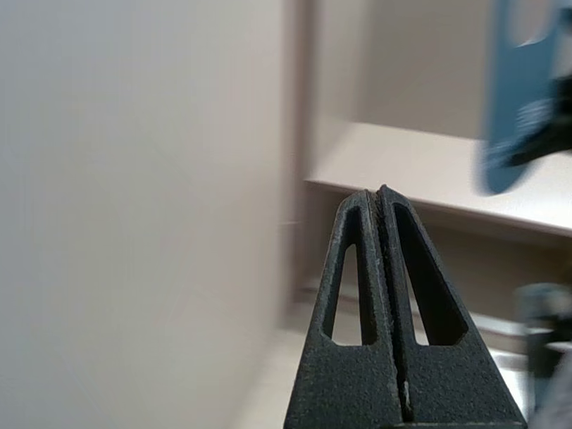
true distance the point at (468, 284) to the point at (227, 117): 95.0 centimeters
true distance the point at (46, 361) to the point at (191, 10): 39.6 centimeters
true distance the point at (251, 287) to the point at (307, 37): 51.3 centimeters
